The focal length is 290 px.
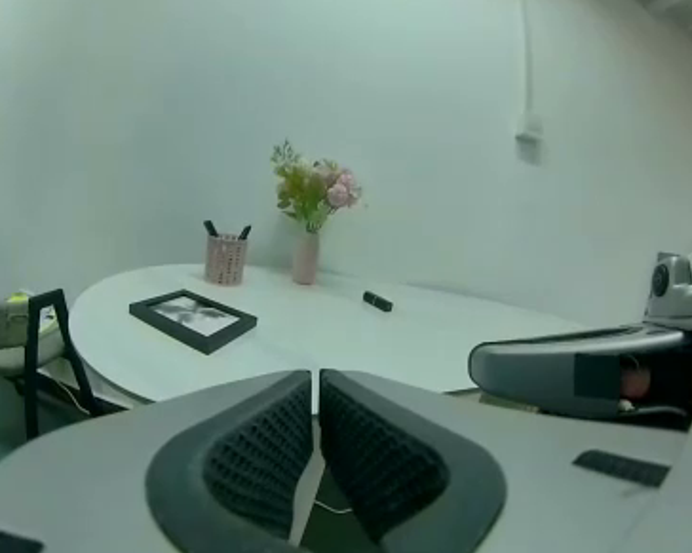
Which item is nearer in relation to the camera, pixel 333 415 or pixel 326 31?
pixel 333 415

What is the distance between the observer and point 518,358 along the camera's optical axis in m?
0.134

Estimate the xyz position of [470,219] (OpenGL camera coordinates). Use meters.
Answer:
(0.427, 0.185, -0.938)

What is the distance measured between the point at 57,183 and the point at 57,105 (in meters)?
0.309

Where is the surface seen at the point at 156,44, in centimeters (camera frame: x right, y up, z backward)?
(-63.3, 77.5, -65.3)

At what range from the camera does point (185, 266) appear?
25.44 inches

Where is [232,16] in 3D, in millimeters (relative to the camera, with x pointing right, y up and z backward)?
(-361, 860, -671)

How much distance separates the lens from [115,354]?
0.271 metres

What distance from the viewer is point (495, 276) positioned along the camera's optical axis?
39.24 inches

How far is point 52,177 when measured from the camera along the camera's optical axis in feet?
2.282

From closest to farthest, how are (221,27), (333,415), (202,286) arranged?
(333,415), (202,286), (221,27)

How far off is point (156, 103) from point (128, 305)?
2.412 ft

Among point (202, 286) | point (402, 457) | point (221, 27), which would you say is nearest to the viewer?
point (402, 457)

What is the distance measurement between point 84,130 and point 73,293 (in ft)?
1.990

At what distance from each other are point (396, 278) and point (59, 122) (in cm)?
135.5

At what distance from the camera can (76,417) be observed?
0.871 m

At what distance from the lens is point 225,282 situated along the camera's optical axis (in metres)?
0.588

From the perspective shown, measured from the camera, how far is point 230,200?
81.3 centimetres

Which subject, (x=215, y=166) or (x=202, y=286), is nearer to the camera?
(x=202, y=286)

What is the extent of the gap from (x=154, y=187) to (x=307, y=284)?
1.932 feet

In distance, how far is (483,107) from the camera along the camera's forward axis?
86.1 cm

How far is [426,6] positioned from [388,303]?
103.4cm

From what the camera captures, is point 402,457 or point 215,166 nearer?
point 402,457
